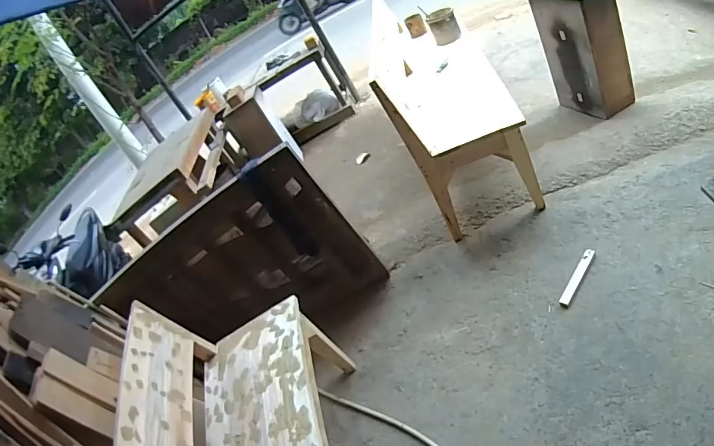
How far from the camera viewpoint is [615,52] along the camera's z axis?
6.695 ft

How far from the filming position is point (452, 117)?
1907 millimetres

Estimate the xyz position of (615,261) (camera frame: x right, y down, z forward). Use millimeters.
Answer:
(963, 123, 1584)

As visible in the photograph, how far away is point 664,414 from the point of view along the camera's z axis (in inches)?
44.26

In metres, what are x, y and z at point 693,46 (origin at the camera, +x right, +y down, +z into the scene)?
(2.146, -1.351, 2.480)

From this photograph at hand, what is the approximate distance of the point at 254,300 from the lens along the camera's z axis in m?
2.128

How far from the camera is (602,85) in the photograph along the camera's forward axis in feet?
6.869

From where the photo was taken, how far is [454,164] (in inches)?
72.60

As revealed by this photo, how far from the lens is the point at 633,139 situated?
196.7cm

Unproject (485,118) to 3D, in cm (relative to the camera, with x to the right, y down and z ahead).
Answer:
(49.3, -42.8, 181.5)

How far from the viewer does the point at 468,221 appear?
6.953 feet

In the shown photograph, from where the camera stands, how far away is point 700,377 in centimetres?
112.6
